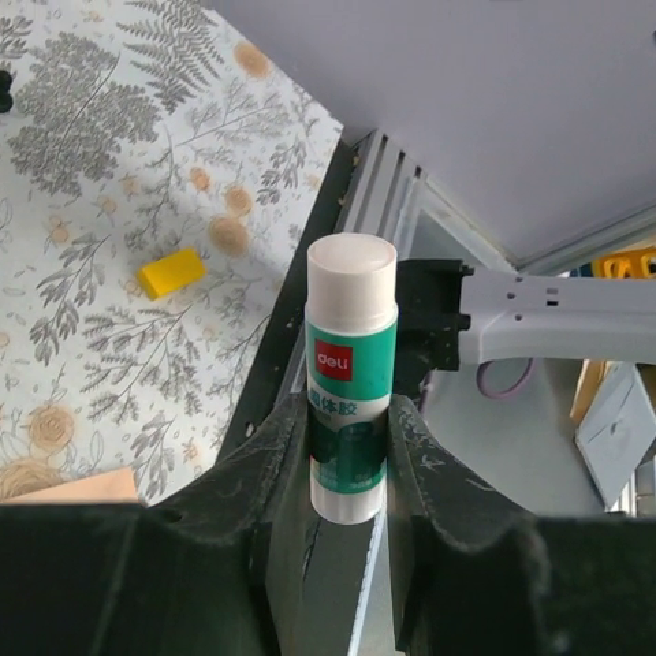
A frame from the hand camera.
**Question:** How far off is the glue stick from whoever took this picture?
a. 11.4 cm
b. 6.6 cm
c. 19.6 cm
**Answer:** a

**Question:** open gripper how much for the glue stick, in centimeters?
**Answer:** 1.8 cm

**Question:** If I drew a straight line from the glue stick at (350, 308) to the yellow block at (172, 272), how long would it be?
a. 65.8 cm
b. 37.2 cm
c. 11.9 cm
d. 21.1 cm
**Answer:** b

